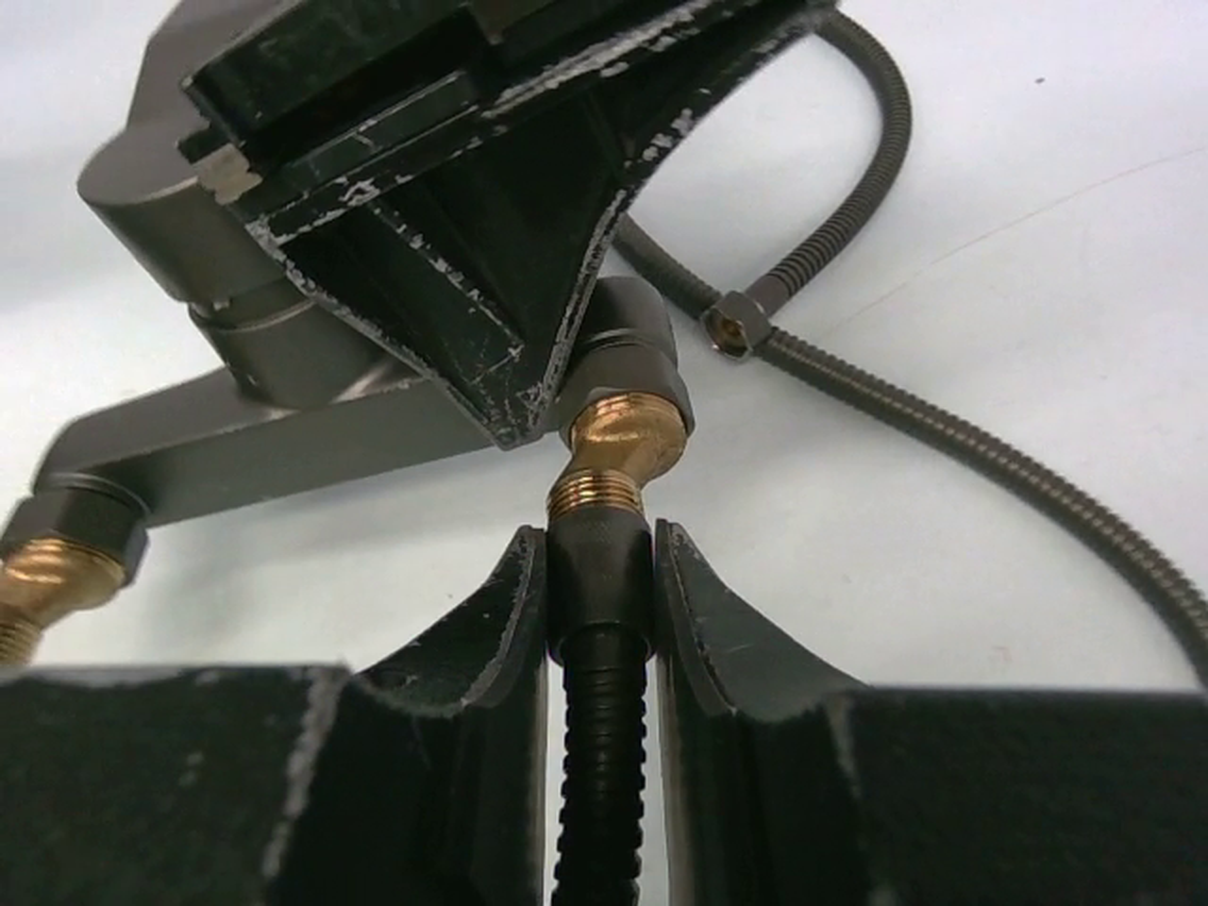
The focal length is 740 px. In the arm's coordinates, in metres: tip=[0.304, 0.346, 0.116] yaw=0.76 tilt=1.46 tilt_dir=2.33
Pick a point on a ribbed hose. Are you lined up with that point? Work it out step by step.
Ribbed hose: pixel (618, 687)
Where the gripper would land if lowered vertically: (600, 677)
Offset right in the picture ≈ 0.000 m
Offset up in the picture ≈ -0.047 m
Picture right, in the arm's axes = (cos(yaw), sin(yaw)) = (cos(0.76), sin(0.76)) = (0.725, 0.689)
Picture up, in the arm's axes = (-sin(yaw), cos(yaw)) = (-0.689, 0.725)
Move = offset right * picture right + offset up * picture up = 0.000 * (0.725, 0.689) + (-0.047) * (-0.689, 0.725) = (0.032, -0.034) m
New position = tip + move = (0.304, 0.346) + (0.032, -0.034) = (0.336, 0.312) m
Length of the move = sqrt(0.032^2 + (-0.034)^2) = 0.047 m
Lined up (within 0.02 m)? 0.047 >= 0.02, so no
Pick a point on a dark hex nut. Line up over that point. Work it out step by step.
Dark hex nut: pixel (95, 520)
Where the gripper would land if lowered vertically: (600, 677)
Offset right in the picture ≈ -0.126 m
Offset up in the picture ≈ 0.017 m
Picture right, in the arm's axes = (cos(yaw), sin(yaw)) = (cos(0.76), sin(0.76)) = (0.725, 0.689)
Picture up, in the arm's axes = (-sin(yaw), cos(yaw)) = (-0.689, 0.725)
Move = offset right * picture right + offset up * picture up = -0.126 * (0.725, 0.689) + 0.017 * (-0.689, 0.725) = (-0.103, -0.074) m
New position = tip + move = (0.304, 0.346) + (-0.103, -0.074) = (0.201, 0.272) m
Length of the move = sqrt((-0.103)^2 + (-0.074)^2) = 0.127 m
Lined up before the move (within 0.02 m)? 0.127 >= 0.02, so no
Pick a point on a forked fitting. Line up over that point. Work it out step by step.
Forked fitting: pixel (51, 576)
Where the gripper would land if lowered vertically: (600, 677)
Offset right in the picture ≈ -0.129 m
Offset up in the picture ≈ 0.001 m
Picture right, in the arm's axes = (cos(yaw), sin(yaw)) = (cos(0.76), sin(0.76)) = (0.725, 0.689)
Picture up, in the arm's axes = (-sin(yaw), cos(yaw)) = (-0.689, 0.725)
Move = offset right * picture right + offset up * picture up = -0.129 * (0.725, 0.689) + 0.001 * (-0.689, 0.725) = (-0.094, -0.088) m
New position = tip + move = (0.304, 0.346) + (-0.094, -0.088) = (0.210, 0.258) m
Length of the move = sqrt((-0.094)^2 + (-0.088)^2) = 0.129 m
Lined up before the move (within 0.02 m)? 0.129 >= 0.02, so no
